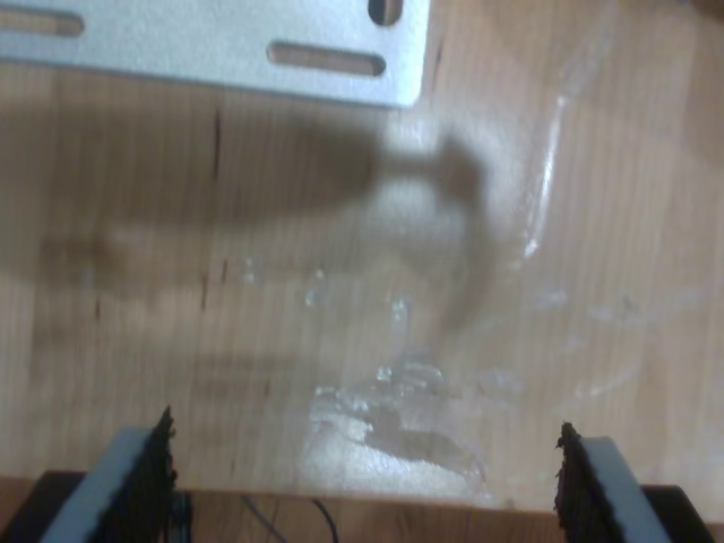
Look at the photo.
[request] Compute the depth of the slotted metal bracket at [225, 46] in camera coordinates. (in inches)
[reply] That's 7.2 inches.
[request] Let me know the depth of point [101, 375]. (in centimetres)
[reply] I'd say 19.3 centimetres.
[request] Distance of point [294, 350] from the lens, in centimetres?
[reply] Point [294, 350] sits about 19.9 centimetres away.
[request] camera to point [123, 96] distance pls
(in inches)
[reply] Somewhere near 7.2 inches.
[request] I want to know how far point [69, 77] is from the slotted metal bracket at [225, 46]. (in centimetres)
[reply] It's about 4.1 centimetres.
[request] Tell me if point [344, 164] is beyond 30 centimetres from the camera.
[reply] No
